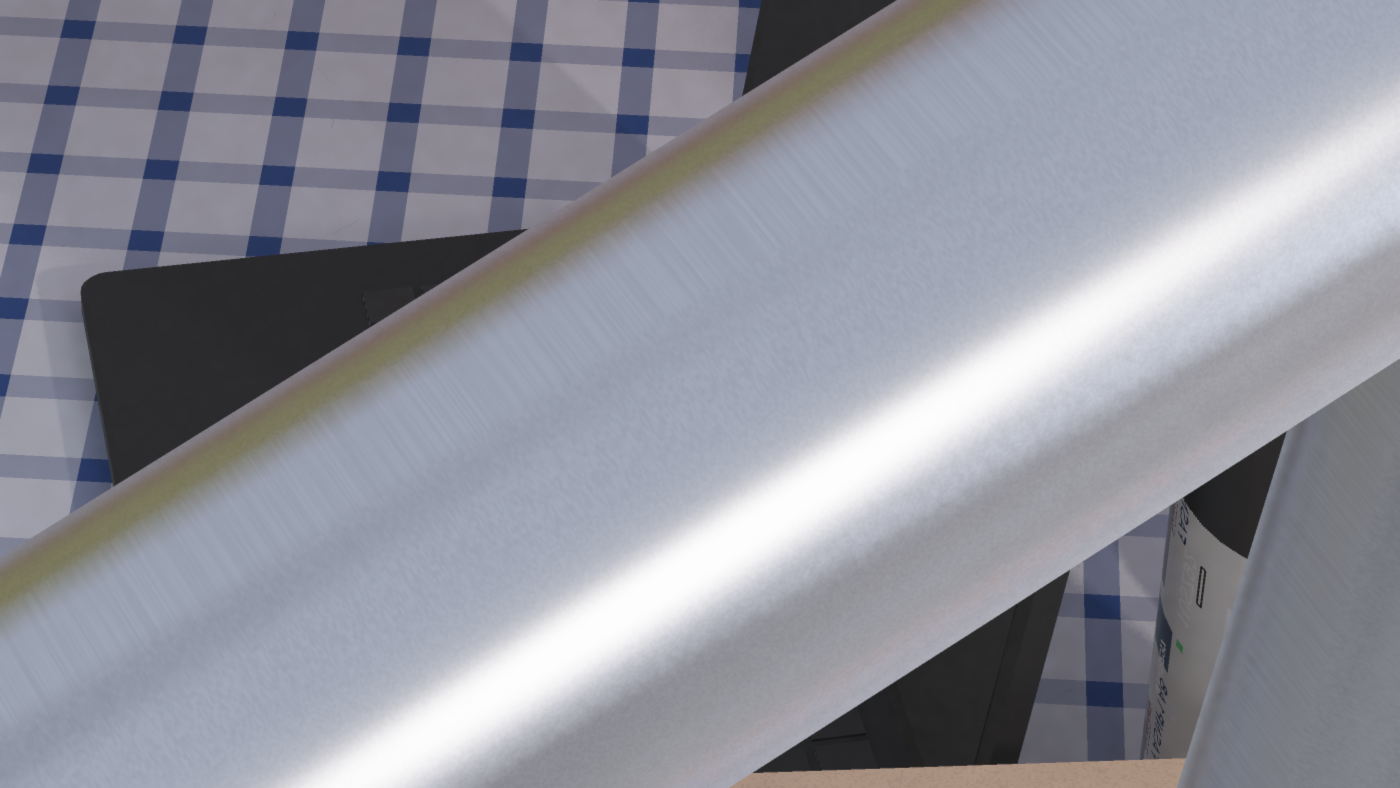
Prompt: which is deeper pixel [110, 663] or pixel [1018, 638]
Response: pixel [1018, 638]

Prompt: In three-dimensional space, how far apart are pixel [1018, 638] and pixel [347, 599]? Give it in feet.
Response: around 2.5 feet

Prompt: is pixel [533, 520] behind pixel [135, 347] depth-wise
(Y/N)
Response: N

